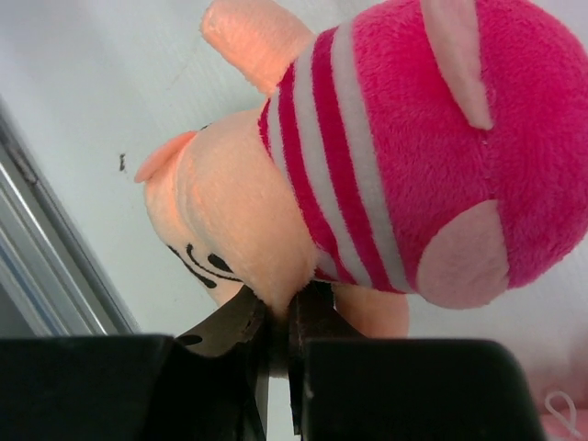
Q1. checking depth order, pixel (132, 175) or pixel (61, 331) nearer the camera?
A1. pixel (132, 175)

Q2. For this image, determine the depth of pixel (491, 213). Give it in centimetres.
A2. 7.8

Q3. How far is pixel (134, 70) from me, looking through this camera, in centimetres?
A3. 20.8

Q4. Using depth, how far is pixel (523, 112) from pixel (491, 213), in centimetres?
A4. 2.1

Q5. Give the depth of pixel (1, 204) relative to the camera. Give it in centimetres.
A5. 29.4

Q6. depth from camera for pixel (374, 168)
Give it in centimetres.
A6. 8.0

